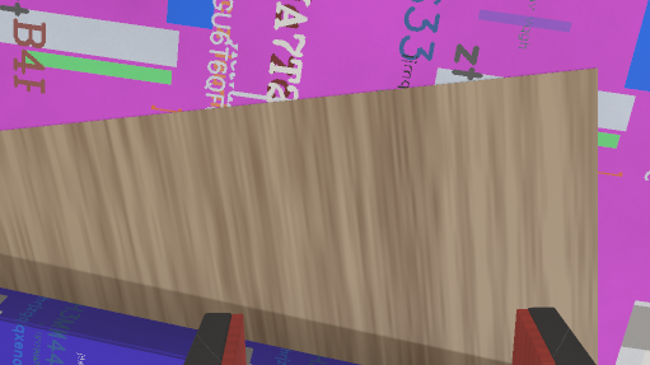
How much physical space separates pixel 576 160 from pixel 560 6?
2.22 inches

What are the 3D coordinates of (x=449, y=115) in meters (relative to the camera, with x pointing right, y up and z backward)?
(0.045, 0.024, -0.259)

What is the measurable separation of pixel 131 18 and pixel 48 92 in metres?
0.043

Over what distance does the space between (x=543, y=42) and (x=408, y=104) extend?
0.168 ft

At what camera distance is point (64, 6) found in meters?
0.252

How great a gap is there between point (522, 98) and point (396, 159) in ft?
0.164

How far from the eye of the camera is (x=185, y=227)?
278 mm

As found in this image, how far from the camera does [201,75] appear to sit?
0.847ft

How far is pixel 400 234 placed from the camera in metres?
0.275

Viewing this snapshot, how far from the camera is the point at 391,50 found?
25.2 cm

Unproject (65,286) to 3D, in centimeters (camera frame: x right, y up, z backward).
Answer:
(-10.6, -4.2, -28.9)

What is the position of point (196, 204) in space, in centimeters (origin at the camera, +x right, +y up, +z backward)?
(-5.0, -0.8, -27.5)

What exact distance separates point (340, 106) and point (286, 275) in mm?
72

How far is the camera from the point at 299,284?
0.284m

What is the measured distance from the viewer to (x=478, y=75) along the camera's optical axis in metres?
0.254

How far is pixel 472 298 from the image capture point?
283 millimetres

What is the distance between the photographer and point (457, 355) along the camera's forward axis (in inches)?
11.48
